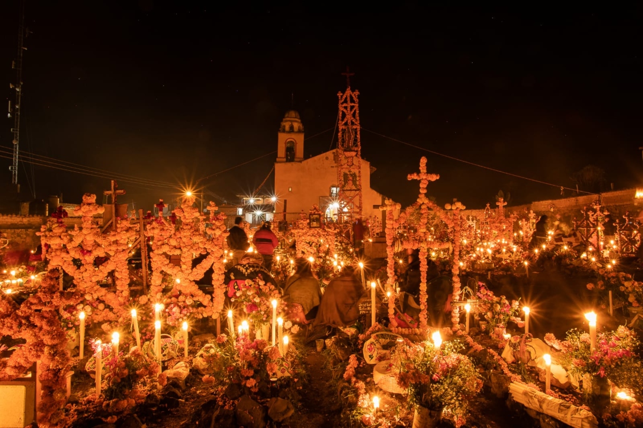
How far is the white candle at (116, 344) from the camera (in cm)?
467.6
